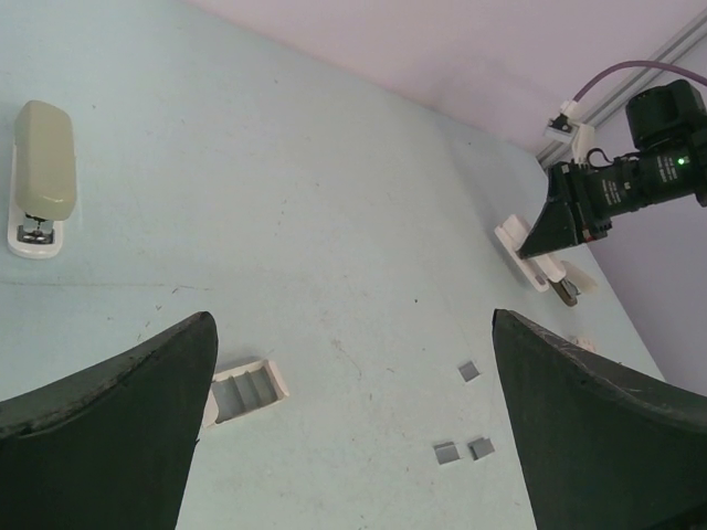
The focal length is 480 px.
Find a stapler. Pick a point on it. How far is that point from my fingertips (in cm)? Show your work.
Where the fingertips would meet: pixel (354, 323), depth ≈ 14.9 cm
Stapler: pixel (42, 198), depth ≈ 26.8 cm
Forward = object depth − fingertip depth = 26.8 − 14.9 = 11.9 cm
Right of the fingertips ≈ -17.9 cm
Down from the fingertips ≈ -5.7 cm
Straight-line distance = √(forward² + right² + down²) = √(11.9² + (-17.9)² + (-5.7)²) = 22.2 cm
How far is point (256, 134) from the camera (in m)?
0.494
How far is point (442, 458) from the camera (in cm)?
39.9
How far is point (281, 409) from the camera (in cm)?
34.0
